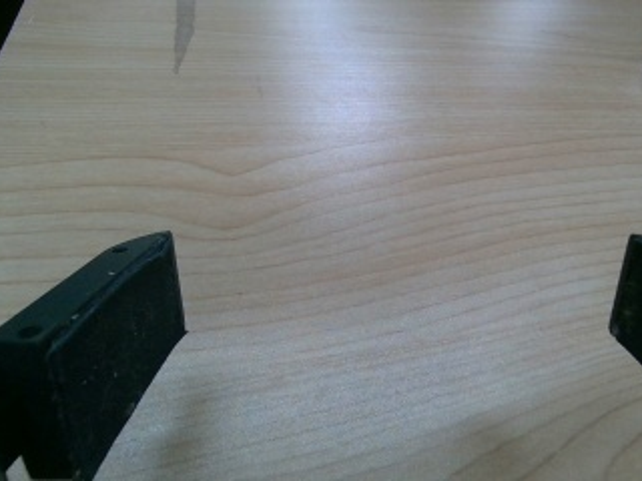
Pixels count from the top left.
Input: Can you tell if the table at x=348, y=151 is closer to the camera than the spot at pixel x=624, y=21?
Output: yes
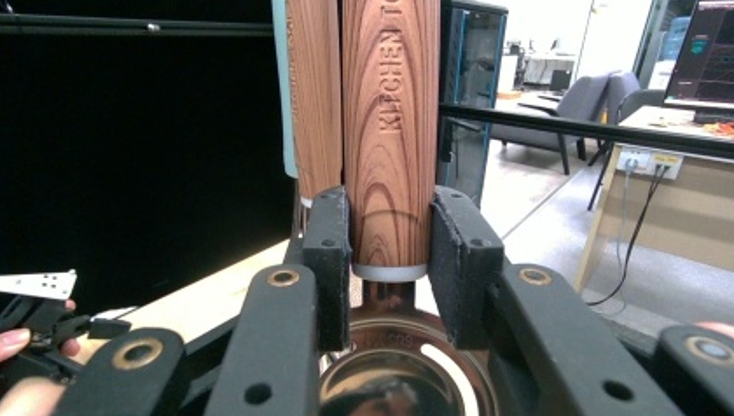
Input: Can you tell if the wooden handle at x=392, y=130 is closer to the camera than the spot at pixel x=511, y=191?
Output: yes
